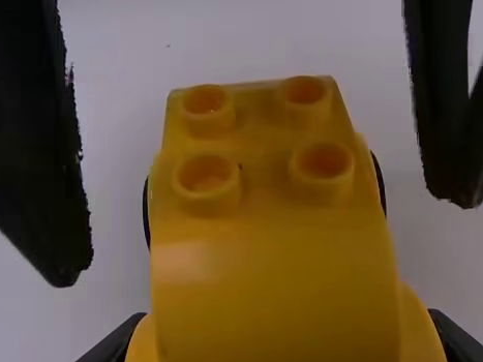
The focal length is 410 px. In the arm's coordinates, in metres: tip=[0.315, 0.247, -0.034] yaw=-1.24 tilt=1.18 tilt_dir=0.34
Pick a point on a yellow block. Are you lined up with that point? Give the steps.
Yellow block: at (274, 296)
Where the gripper would land if it went straight down: (289, 335)
Gap right in the picture ≈ 0.000 m
Gap up in the picture ≈ -0.012 m (measured in the arm's xy plane; from this camera angle, the point appears above the landing spot)
Picture right, in the arm's axes = (cos(yaw), sin(yaw)) = (cos(-1.24), sin(-1.24)) = (0.325, -0.946)
Picture up, in the arm's axes = (-sin(yaw), cos(yaw)) = (0.946, 0.325)
Move = gap right × picture right + gap up × picture up = 0.000 × (0.325, -0.946) + (-0.012) × (0.946, 0.325) = (-0.011, -0.004) m
Goal = tip + move = (0.315, 0.247) + (-0.011, -0.004) = (0.304, 0.243) m
Length of the move = √((-0.011)² + (-0.004)²) = 0.012 m
Lined up (within 0.02 m)? 0.012 < 0.02, so yes
